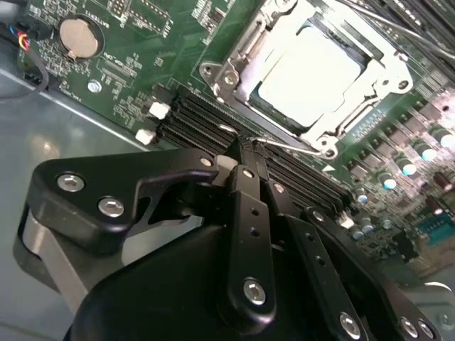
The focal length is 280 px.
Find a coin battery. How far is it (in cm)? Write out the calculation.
Pixel: (78, 37)
Edge pixels: (61, 43), (100, 29)
Span in the image = sqrt((100 - 61)^2 + (43 - 29)^2) = 41 px
Physical span ≈ 2.3 cm
Depth = focal length * physical span / span in the image = 280 * 2.3 / 41 = 15.7 cm
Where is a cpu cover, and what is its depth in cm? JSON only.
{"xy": [237, 60], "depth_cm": 14.9}
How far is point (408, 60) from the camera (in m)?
0.148
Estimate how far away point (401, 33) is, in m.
0.140
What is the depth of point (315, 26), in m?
0.136
